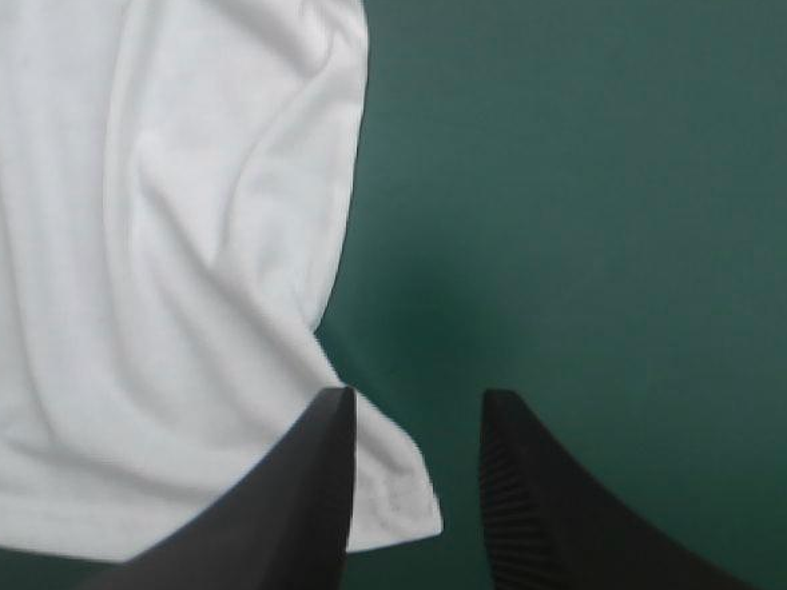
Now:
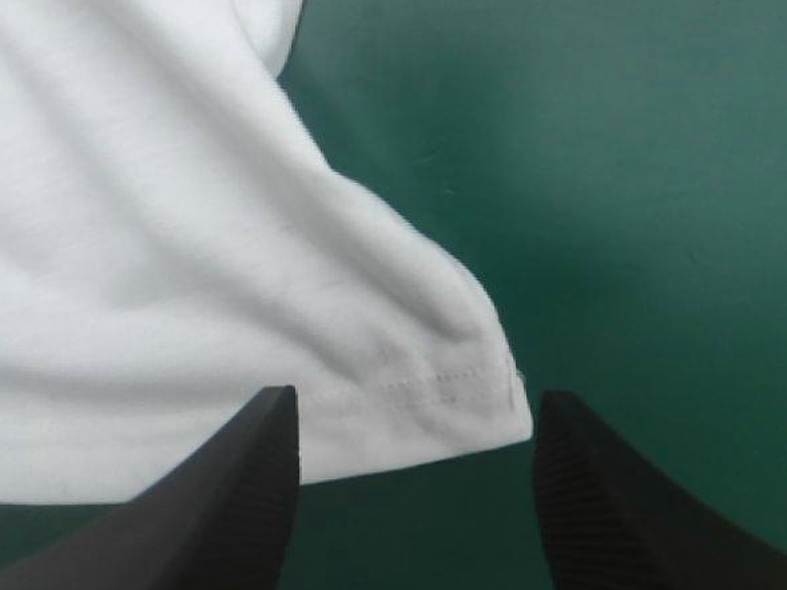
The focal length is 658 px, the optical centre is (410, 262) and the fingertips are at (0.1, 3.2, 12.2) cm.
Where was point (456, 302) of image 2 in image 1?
[401, 451]
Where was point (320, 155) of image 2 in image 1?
[334, 372]
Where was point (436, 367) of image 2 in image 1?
[390, 489]
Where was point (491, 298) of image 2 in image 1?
[420, 450]
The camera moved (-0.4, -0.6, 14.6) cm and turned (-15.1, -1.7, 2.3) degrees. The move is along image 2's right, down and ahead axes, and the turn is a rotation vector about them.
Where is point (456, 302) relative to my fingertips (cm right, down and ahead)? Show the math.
In image 1: (401, 451)
Lens distortion: small
With the camera's turn undone = (401, 451) rotated by (15.1, 1.7, -2.3) degrees = (424, 272)
Disparity in x = 424 - 456 = -32 px
Pixels from centre = 424 - 410 = 14 px
Depth = (focal length * move right - pixels from centre * move ahead) / disparity = (658 * (-0.4) - 14 * 14.6) / (-32) = (-263.2 - 204.4) / (-32) = -467.6 / (-32) = 14.6 cm
Right of the camera = (x - centre x) * depth / focal length = (456 - 410) * 14.6 / 658 = 1.0 cm
Down from the camera = (y - centre y) * depth / focal length = (302 - 262) * 14.6 / 658 = 0.9 cm
From the fingertips = (right, down, depth) - fingertips = (1.0, 0.9, 14.6) - (0.1, 3.2, 12.2) = (0.9, -2.3, 2.4) cm
Would closing now pinch that exact spot? no
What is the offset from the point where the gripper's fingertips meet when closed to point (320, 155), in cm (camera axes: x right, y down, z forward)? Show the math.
In image 1: (334, 372)
Lens distortion: too large to triangulate
Depth ~ 14.6 cm
Right of the camera = (x - centre x) * depth / focal length = (320 - 410) * 14.6 / 658 = -2.0 cm
Down from the camera = (y - centre y) * depth / focal length = (155 - 262) * 14.6 / 658 = -2.4 cm
From the fingertips = (right, down, depth) - fingertips = (-2.0, -2.4, 14.6) - (0.1, 3.2, 12.2) = (-2.1, -5.6, 2.4) cm
Would closing now pinch that exact spot? no
